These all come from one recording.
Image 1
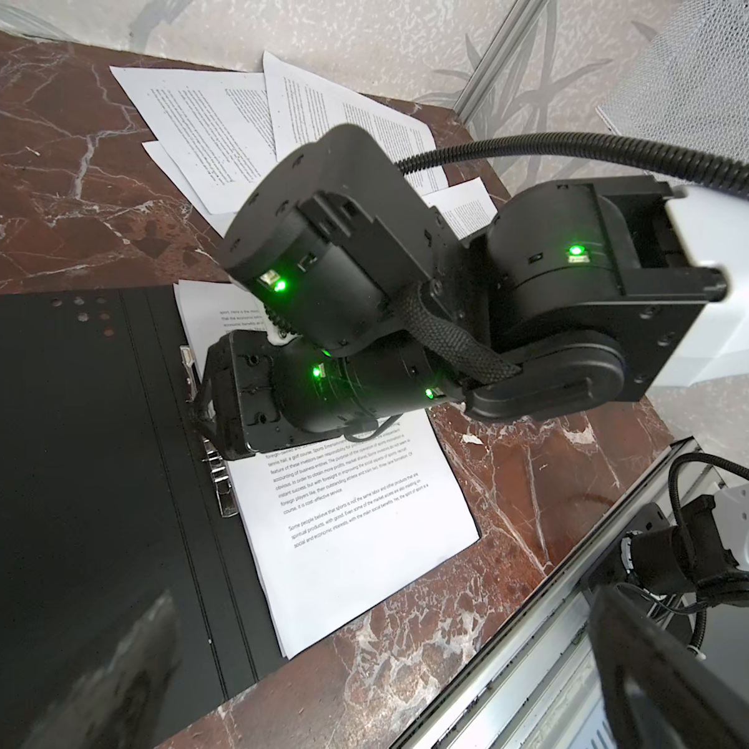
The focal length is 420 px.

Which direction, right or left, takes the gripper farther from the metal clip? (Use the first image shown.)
right
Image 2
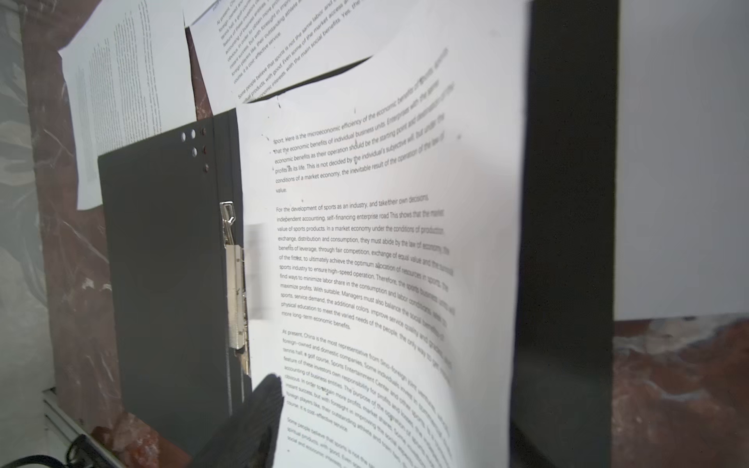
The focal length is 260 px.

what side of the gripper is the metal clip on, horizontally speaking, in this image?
left
